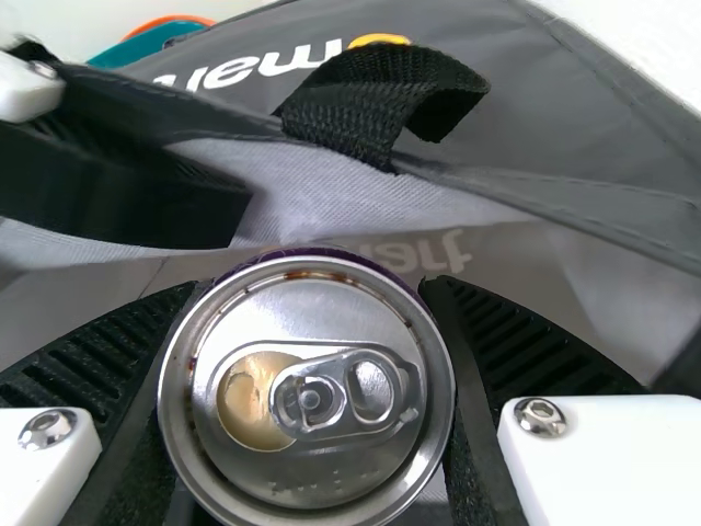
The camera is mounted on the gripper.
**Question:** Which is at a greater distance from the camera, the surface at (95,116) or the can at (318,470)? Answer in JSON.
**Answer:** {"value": "surface at (95,116)"}

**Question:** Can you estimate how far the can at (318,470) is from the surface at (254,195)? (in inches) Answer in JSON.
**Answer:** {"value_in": 3.9}

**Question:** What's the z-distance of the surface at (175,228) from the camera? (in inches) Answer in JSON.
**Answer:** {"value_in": 5.1}

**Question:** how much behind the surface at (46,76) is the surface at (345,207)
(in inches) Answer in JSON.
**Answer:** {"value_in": 1.4}

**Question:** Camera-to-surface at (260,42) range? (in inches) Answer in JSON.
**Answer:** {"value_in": 10.5}

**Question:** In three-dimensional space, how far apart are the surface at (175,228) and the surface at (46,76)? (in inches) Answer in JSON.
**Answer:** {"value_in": 2.0}

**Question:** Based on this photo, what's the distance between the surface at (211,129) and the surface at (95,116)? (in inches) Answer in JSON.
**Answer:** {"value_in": 1.3}

